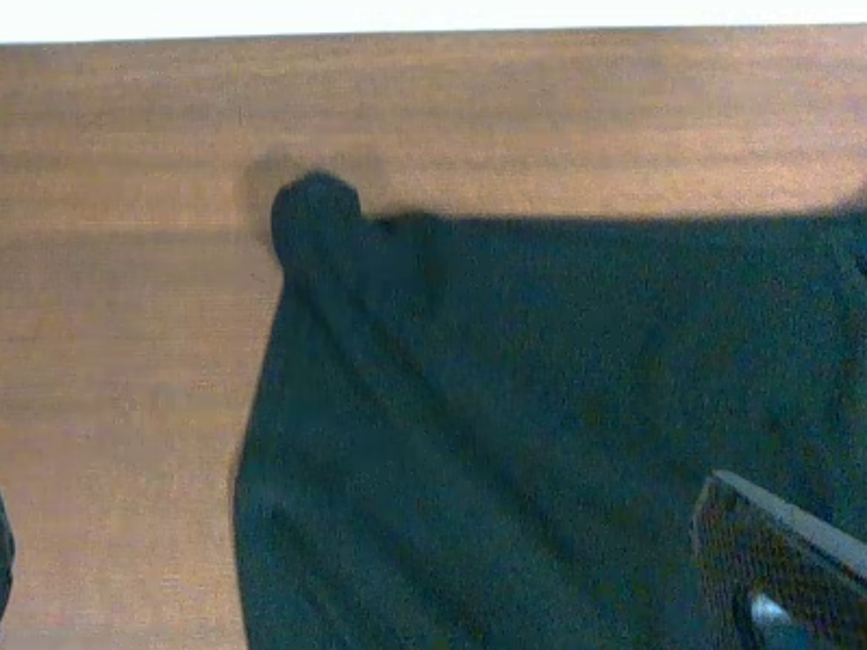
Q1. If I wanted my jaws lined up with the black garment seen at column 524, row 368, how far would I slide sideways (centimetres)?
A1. Right: 10.3 centimeters.

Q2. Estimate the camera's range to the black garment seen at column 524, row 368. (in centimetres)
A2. Approx. 43.1 centimeters.

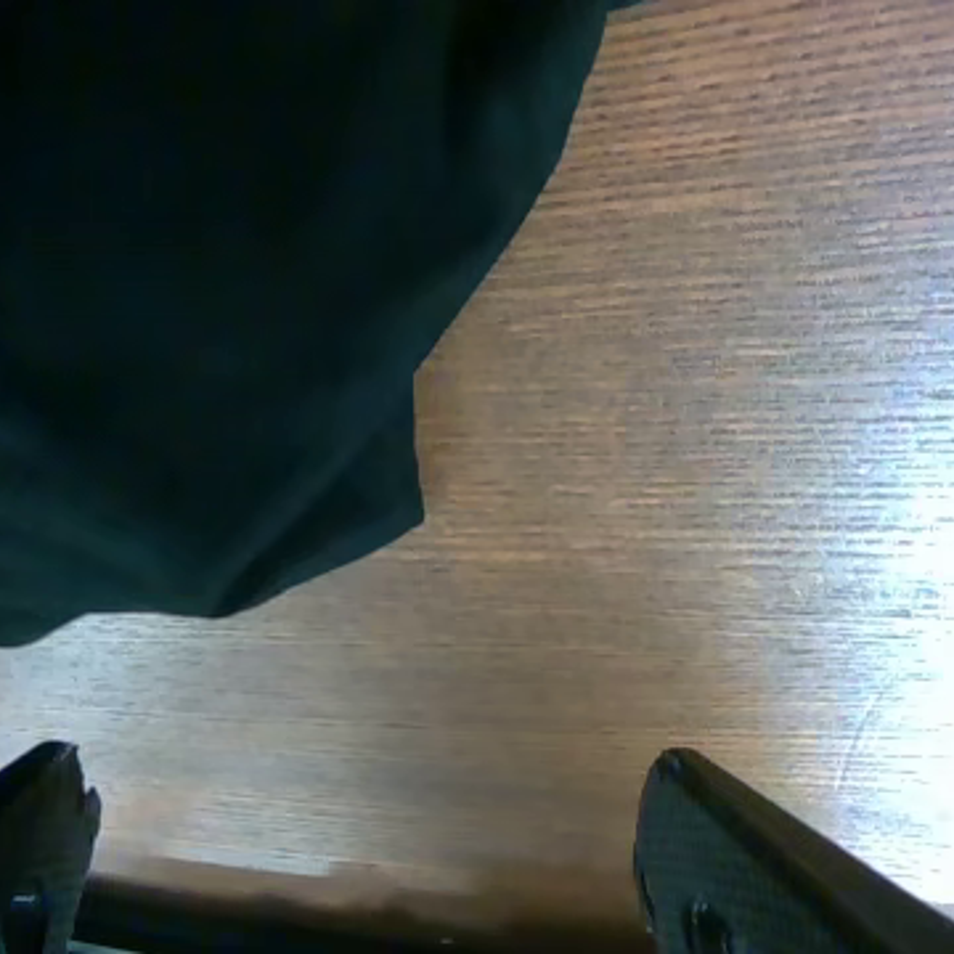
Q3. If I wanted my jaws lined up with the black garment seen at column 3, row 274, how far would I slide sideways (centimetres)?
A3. Left: 7.5 centimeters.

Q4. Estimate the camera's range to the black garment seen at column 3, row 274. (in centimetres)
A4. Approx. 17.9 centimeters.

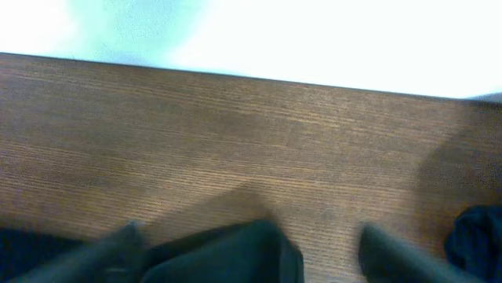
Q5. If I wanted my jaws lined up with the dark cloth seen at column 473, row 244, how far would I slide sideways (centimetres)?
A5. Right: 13.5 centimeters.

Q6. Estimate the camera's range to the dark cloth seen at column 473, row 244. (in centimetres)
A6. Approx. 15.2 centimeters.

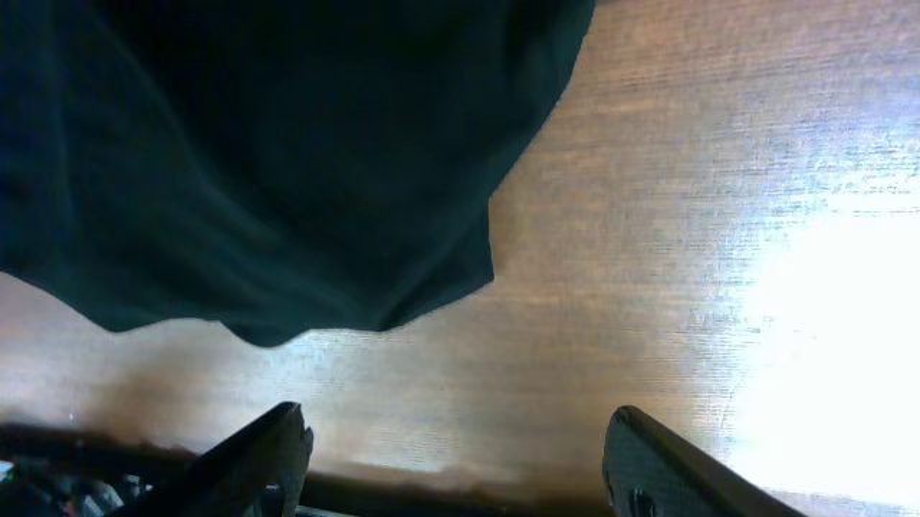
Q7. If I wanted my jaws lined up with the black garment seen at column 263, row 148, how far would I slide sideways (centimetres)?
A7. Left: 7.6 centimeters.

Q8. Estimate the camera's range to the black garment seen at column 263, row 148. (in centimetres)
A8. Approx. 18.3 centimeters.

